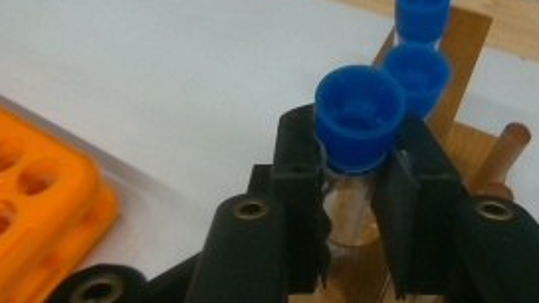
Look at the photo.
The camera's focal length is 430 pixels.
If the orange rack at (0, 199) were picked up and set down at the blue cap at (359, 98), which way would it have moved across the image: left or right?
right
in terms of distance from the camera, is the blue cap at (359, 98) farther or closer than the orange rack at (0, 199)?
closer
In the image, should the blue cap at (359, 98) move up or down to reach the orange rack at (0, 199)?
down
